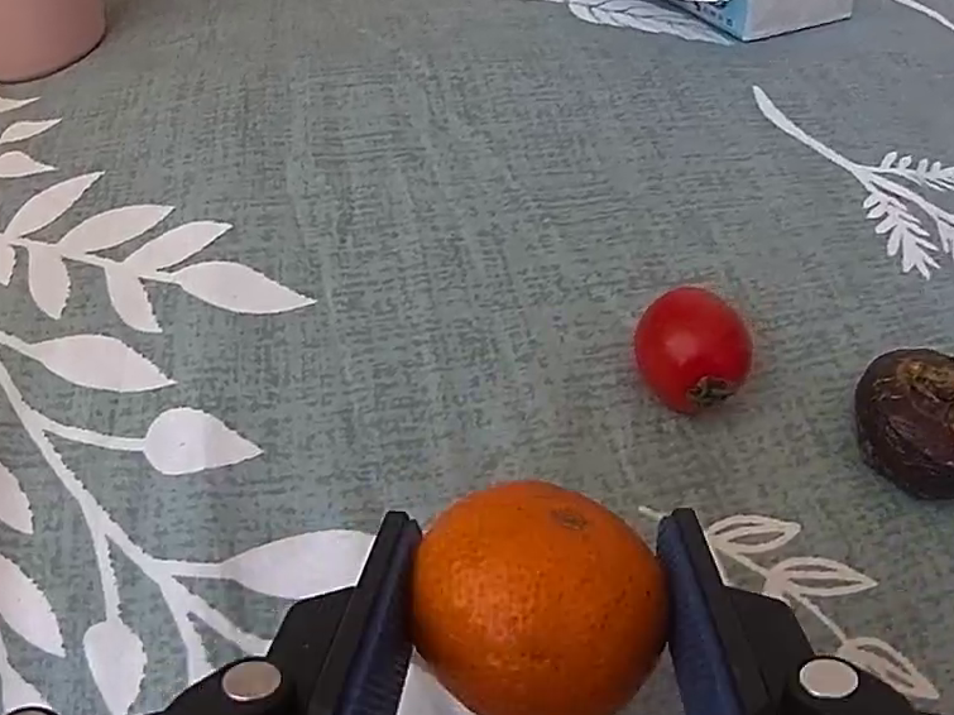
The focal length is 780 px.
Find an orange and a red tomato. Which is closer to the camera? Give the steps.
Orange: at (538, 606), depth: about 9.6 cm
Red tomato: at (694, 348), depth: about 17.4 cm
Comparison: 9.6 < 17.4
Closer to the camera: orange
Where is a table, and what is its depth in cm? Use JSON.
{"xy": [321, 158], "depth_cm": 24.1}
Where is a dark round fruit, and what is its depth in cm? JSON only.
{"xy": [928, 423], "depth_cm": 16.5}
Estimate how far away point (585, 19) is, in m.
0.32
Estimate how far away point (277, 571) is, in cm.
14.9
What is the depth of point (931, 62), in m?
0.34
